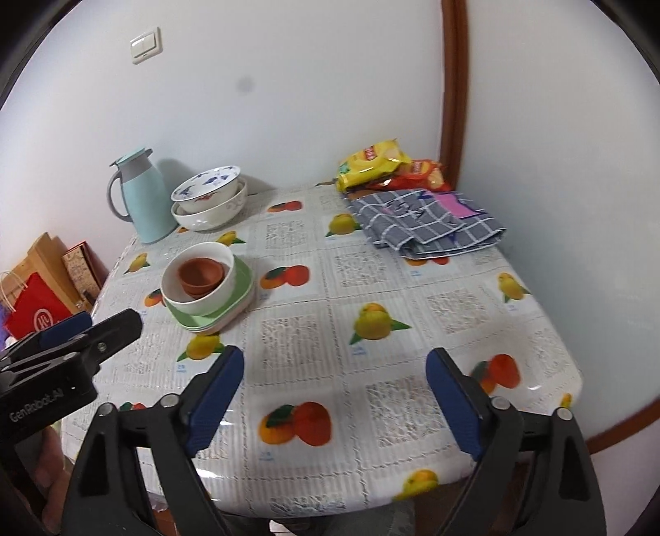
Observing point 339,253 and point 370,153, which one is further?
point 370,153

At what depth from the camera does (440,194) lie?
51.6 cm

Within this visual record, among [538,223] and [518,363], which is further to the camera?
[538,223]

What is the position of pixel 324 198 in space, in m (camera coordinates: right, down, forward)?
(-0.028, -0.201, 0.601)

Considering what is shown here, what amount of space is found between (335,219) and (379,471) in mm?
453

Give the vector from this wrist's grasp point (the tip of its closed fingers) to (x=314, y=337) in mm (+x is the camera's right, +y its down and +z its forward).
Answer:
(-29, 39, 202)

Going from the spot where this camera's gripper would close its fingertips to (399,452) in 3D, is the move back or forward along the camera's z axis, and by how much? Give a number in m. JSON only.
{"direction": "forward", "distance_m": 0.091}

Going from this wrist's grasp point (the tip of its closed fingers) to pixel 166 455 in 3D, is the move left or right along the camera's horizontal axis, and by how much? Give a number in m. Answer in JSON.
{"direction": "left", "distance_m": 0.050}

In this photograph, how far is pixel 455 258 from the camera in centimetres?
42.4

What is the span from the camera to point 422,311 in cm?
35.2

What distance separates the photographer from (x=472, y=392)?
7.9cm

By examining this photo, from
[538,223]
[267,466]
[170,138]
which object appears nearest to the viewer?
[267,466]

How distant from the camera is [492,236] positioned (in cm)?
42.1

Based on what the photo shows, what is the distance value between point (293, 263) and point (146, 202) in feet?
1.385

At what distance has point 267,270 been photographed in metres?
0.428

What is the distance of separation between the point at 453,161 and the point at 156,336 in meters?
0.874

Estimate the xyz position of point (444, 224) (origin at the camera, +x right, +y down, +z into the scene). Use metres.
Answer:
(0.211, -0.108, 0.450)

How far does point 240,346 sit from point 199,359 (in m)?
0.064

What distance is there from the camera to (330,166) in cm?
66.3

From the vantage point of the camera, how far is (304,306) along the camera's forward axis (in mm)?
370

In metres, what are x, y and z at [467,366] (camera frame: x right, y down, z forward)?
(0.168, 0.109, 0.279)

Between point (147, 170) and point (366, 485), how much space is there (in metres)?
0.724

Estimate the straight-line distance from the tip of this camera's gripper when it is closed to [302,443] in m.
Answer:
0.179

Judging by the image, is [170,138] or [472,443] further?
[170,138]

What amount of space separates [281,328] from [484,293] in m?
0.319

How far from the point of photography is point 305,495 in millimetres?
191

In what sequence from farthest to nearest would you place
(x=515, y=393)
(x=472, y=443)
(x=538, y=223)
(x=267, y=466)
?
(x=538, y=223) → (x=515, y=393) → (x=267, y=466) → (x=472, y=443)
